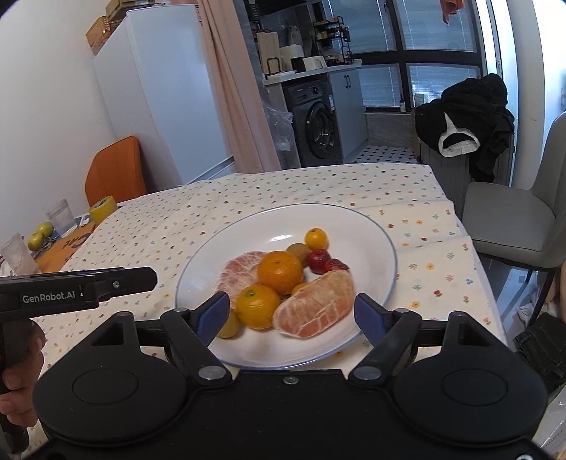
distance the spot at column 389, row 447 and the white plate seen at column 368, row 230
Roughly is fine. About 23 cm
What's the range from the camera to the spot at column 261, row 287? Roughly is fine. About 22 cm
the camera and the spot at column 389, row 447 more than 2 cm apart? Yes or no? Yes
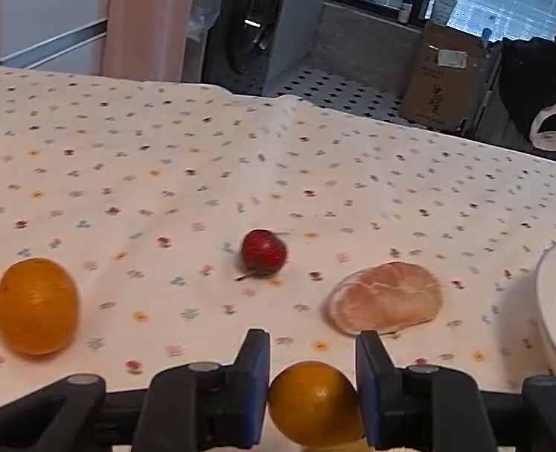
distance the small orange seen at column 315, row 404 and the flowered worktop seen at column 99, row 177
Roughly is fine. About 26 cm
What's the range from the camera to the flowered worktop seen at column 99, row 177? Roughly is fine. About 35 cm
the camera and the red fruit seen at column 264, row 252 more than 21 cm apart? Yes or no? Yes
